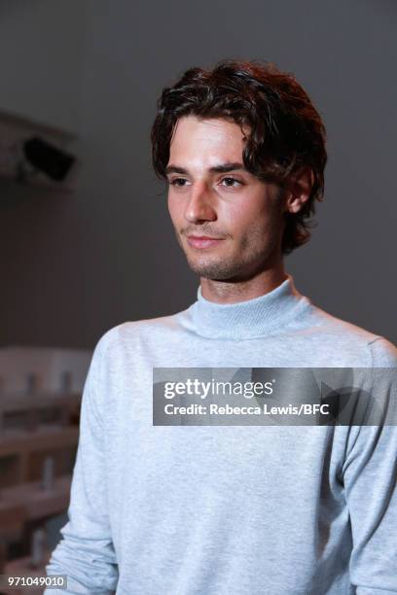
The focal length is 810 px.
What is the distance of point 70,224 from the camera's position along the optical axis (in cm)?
216

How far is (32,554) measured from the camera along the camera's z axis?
214 centimetres

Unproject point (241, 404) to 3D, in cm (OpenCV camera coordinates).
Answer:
(5, 13, 100)

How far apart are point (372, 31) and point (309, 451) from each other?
34.9 inches

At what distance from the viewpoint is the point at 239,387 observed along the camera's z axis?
1.01 metres

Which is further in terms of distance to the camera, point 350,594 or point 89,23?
point 89,23

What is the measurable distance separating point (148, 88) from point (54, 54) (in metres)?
0.34

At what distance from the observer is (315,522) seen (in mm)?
920

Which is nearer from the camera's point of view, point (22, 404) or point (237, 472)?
point (237, 472)

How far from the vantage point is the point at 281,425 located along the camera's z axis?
95cm

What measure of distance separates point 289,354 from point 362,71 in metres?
0.72

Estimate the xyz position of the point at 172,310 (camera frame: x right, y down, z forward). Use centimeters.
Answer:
(-6, 3, 189)

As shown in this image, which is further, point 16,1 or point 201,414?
point 16,1

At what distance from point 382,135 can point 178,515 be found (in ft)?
2.62

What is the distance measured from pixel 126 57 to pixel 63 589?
129 cm

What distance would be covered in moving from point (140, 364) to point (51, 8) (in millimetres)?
1399

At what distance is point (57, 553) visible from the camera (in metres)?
1.08

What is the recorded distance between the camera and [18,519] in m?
2.13

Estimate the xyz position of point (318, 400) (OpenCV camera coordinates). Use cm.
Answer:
(14, 12, 96)

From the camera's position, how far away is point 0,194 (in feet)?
7.52

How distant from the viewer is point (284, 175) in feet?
3.35
